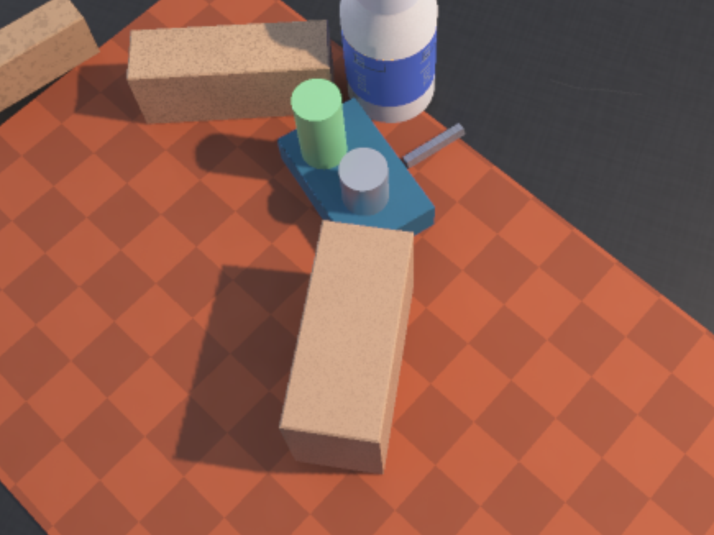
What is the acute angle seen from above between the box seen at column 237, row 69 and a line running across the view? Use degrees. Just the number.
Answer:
2
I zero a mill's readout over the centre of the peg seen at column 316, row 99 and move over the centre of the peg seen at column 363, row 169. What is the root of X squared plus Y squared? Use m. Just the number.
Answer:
0.03
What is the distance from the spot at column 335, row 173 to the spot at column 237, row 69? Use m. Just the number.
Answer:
0.07
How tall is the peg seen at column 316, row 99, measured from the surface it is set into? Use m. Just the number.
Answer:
0.04
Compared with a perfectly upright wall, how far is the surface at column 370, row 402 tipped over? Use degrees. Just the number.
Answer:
90
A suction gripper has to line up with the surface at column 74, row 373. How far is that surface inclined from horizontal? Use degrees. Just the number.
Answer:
0
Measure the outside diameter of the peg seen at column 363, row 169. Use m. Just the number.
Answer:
0.02
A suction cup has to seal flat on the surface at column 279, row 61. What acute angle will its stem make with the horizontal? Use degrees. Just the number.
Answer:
88
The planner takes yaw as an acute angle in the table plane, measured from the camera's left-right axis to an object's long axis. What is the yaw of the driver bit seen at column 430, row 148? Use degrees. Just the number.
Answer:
33
